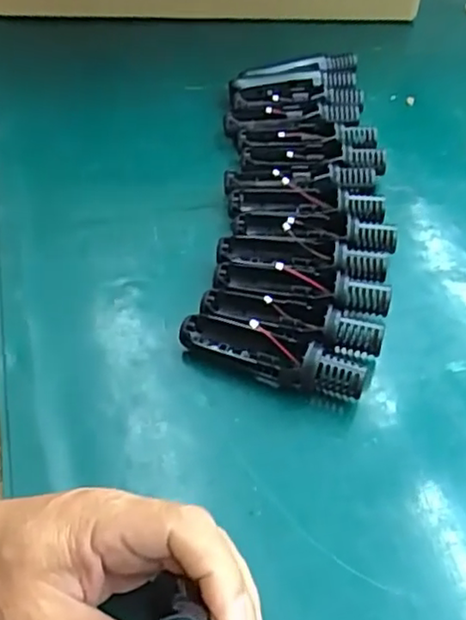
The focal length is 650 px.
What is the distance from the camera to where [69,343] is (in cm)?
43.5

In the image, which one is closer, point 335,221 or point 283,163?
point 335,221

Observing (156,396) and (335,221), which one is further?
(335,221)

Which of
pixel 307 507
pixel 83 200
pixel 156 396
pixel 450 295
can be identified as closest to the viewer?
pixel 307 507

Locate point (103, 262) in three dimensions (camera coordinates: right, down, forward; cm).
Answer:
(-9.5, -3.5, 49.1)

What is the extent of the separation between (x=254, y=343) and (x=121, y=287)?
0.365 feet

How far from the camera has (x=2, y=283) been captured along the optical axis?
18.75 inches

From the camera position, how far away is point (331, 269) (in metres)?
0.458

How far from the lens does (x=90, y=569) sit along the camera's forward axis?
262mm

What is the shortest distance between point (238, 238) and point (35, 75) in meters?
0.350

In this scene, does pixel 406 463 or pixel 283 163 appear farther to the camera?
pixel 283 163

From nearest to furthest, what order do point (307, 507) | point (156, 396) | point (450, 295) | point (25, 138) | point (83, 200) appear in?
point (307, 507) < point (156, 396) < point (450, 295) < point (83, 200) < point (25, 138)

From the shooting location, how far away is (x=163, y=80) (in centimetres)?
70.1

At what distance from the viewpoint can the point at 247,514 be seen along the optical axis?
0.352m

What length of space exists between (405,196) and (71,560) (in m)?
0.409

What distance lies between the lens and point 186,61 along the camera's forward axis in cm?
73.1

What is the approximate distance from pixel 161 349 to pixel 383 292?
0.506 feet

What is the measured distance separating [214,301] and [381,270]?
0.122m

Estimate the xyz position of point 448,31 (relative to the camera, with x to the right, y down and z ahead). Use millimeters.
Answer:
(257, -331, 781)

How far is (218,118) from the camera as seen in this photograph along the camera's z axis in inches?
24.20

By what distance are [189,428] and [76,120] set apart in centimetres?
36.8

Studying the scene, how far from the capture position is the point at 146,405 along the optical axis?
40.2 cm

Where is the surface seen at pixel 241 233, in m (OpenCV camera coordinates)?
(0.007, -0.059, 0.504)
